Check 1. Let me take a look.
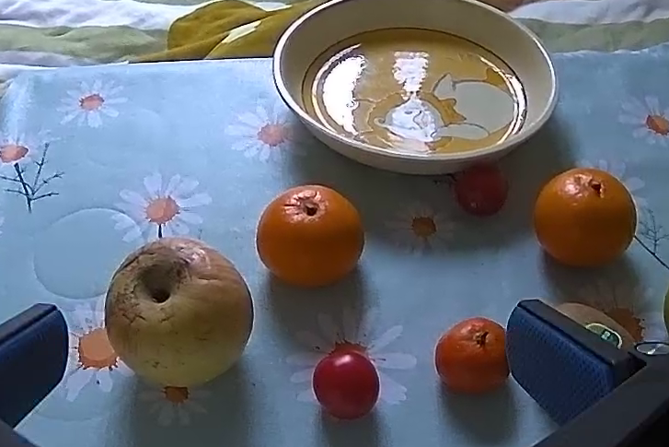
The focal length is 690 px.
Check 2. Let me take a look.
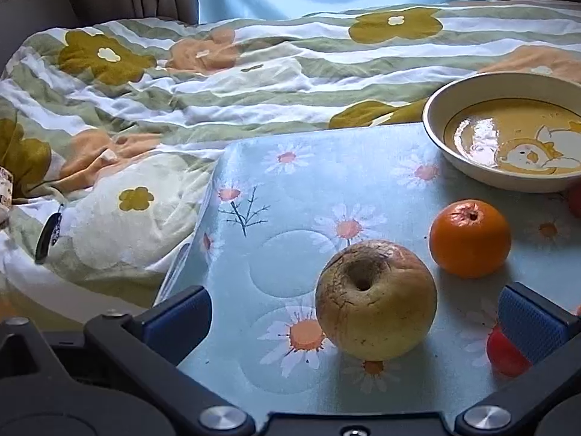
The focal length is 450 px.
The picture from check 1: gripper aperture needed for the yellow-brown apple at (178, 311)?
About 2.9 in across.
